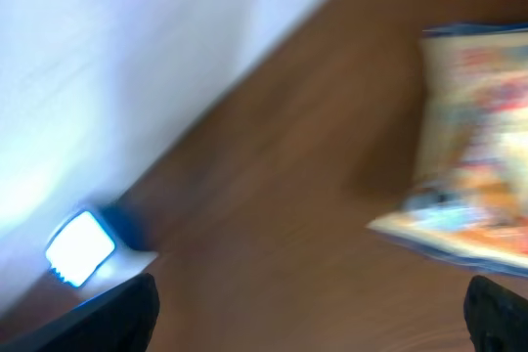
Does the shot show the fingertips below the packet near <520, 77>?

Yes.

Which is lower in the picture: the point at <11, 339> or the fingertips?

In the picture, the point at <11, 339> appears lower than the fingertips.

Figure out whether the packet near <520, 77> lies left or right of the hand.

Confirmed: right.

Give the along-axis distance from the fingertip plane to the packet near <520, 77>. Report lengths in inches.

That'd be 8.0 inches.

